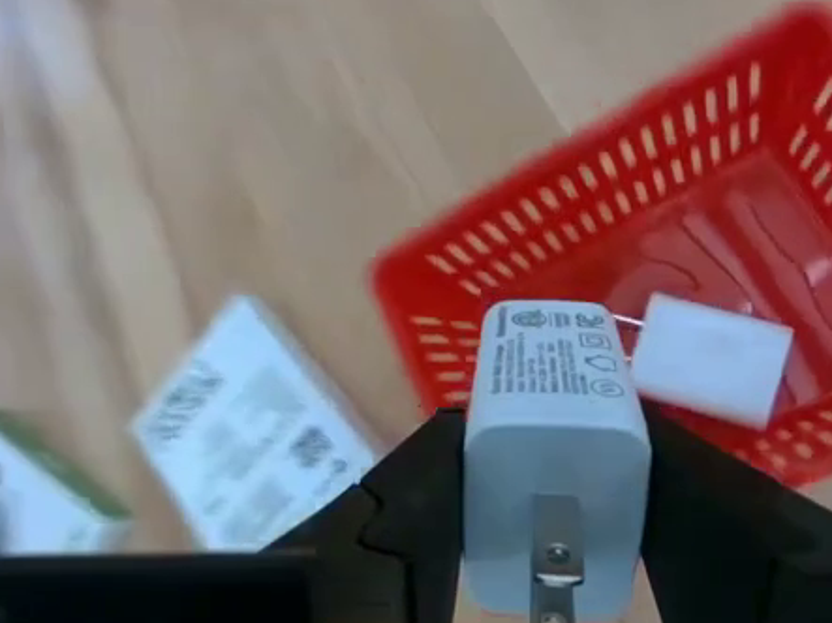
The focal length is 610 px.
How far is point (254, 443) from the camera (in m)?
0.250
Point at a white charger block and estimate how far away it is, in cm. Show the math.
Position in the image: (708, 359)
Edges: (639, 340), (780, 380)
Apparent size = √((780 − 639)² + (380 − 340)²) = 147 px
True size ≈ 4.3 cm
Depth = focal length × true size / apparent size = 610 × 4.3 / 147 = 17.8 cm
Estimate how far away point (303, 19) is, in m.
0.298
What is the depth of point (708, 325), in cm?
19.0
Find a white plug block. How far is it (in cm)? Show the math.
Position in the image: (558, 445)
Edges: (464, 452), (648, 464)
Apparent size = √((648 − 464)² + (464 − 452)²) = 184 px
True size ≈ 2.6 cm
Depth = focal length × true size / apparent size = 610 × 2.6 / 184 = 8.6 cm
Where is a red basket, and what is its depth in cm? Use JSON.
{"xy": [763, 196], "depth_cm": 21.3}
